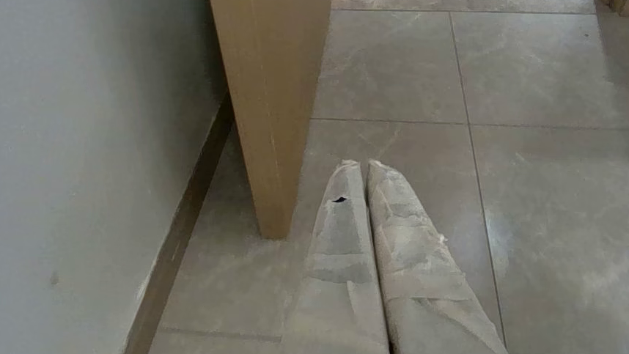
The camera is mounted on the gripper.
depth at point x=593, y=120: 1.186 m.
depth at point x=511, y=227: 0.951 m.
measured distance point x=204, y=350 to point x=622, y=230: 0.830 m.
camera range to point x=491, y=52: 1.434 m.
